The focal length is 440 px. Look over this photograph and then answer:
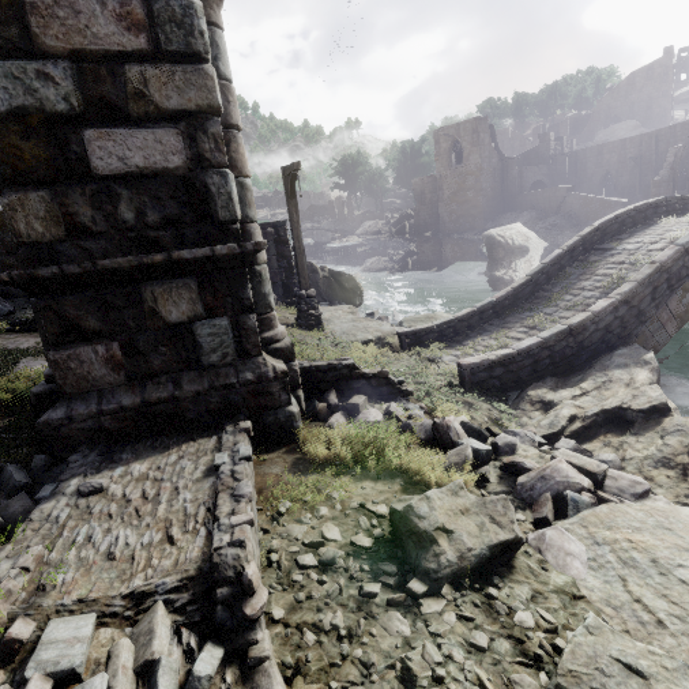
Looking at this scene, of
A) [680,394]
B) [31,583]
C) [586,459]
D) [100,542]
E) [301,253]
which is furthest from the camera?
[301,253]

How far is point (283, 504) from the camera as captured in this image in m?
4.83

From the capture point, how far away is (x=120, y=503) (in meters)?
4.37

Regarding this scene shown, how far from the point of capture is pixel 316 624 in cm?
345

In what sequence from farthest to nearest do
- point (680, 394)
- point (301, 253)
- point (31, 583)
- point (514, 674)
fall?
point (301, 253)
point (680, 394)
point (31, 583)
point (514, 674)

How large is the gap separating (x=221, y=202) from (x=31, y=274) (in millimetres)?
2276

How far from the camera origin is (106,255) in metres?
5.42

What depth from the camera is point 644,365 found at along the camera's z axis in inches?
347

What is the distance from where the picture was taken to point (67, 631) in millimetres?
2963

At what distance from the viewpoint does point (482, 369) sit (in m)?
9.64

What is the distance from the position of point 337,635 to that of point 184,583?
1222mm

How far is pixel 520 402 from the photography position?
9203 mm

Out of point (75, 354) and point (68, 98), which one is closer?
point (68, 98)

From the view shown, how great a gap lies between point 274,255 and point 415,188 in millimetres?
42453

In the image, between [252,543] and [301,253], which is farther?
[301,253]

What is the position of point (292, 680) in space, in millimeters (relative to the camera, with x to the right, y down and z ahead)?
(-354, 2307, 3054)

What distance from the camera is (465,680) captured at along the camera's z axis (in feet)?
9.89

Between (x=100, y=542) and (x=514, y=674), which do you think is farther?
(x=100, y=542)

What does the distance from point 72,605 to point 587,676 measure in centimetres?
357

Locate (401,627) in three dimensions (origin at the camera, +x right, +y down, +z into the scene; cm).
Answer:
(45, 219, 340)

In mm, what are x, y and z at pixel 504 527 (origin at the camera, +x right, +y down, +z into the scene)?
(1533, 1741, 4129)

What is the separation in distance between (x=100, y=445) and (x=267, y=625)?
3.27 meters

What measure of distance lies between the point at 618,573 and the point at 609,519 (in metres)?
0.80
